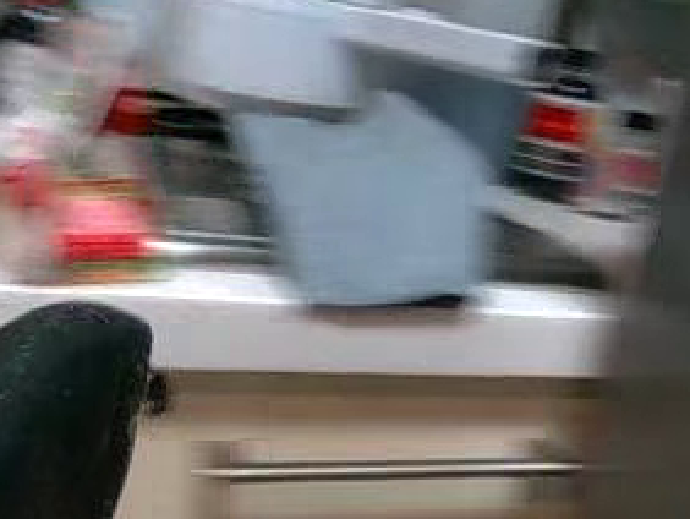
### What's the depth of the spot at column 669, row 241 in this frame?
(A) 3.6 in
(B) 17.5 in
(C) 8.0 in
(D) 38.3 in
B

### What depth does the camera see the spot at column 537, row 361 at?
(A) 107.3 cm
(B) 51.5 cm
B

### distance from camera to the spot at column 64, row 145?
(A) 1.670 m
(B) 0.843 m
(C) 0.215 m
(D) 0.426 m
D

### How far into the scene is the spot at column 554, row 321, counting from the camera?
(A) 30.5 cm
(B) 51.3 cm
B

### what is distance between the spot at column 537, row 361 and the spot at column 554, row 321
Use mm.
23 mm

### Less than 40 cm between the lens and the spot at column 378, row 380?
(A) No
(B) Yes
A

